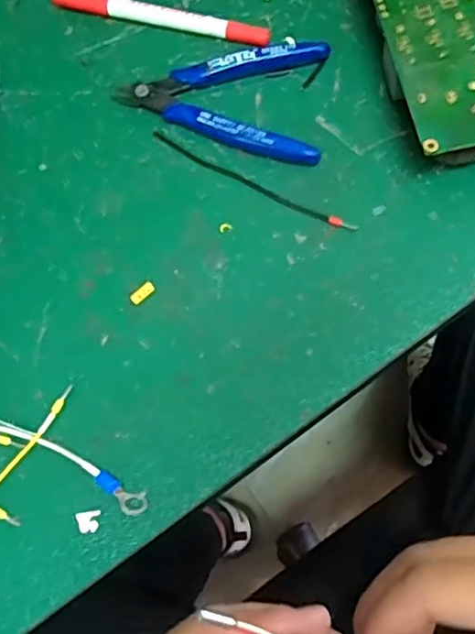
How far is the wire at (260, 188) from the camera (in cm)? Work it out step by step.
Endpoints: (153, 134), (356, 231)
True size ≈ 12.2 cm
Apparent size = √((356 − 153)² + (231 − 134)²) = 225 px
Focal length ≈ 630 px
Distance = focal length × true size ÷ apparent size = 630 × 12.2 ÷ 225 = 34.2 cm
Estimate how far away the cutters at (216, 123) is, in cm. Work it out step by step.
Endpoints: (115, 97), (330, 49)
True size ≈ 12.5 cm
Apparent size = √((330 − 115)² + (97 − 49)²) = 220 px
Distance = focal length × true size ÷ apparent size = 630 × 12.5 ÷ 220 = 35.8 cm
